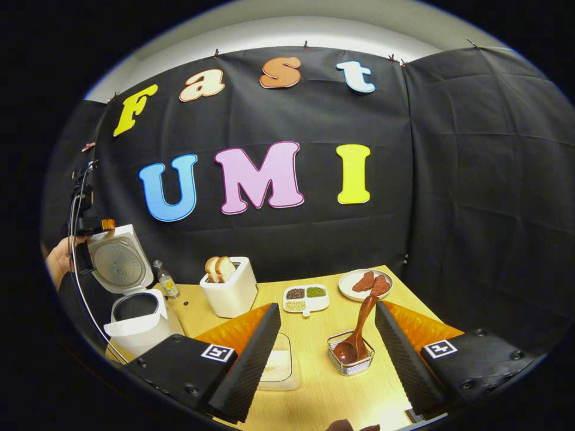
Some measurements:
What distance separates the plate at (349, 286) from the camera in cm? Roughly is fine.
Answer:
62
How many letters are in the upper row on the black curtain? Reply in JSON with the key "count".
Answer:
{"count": 4}
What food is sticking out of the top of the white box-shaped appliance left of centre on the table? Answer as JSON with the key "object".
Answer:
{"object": "bread"}
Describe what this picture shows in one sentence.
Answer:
A fisheye view past a pair of dark gripper fingers shows a light wooden table with food items and kitchenware, in front of a black curtain decorated with colourful letters.
